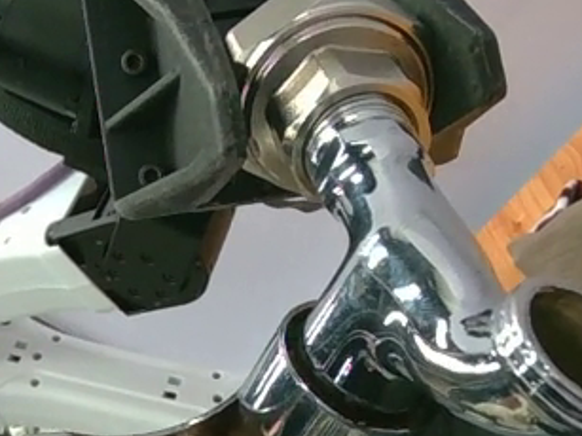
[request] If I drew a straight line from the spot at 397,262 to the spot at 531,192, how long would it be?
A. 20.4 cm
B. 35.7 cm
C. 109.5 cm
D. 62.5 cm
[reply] D.
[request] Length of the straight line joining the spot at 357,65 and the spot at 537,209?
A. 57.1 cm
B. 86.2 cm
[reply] A.
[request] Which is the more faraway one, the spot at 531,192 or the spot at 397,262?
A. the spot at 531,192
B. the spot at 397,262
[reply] A.
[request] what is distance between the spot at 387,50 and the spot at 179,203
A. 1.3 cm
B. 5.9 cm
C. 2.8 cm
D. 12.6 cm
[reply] B.
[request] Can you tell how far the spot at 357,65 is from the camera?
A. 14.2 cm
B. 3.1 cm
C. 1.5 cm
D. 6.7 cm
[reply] A.
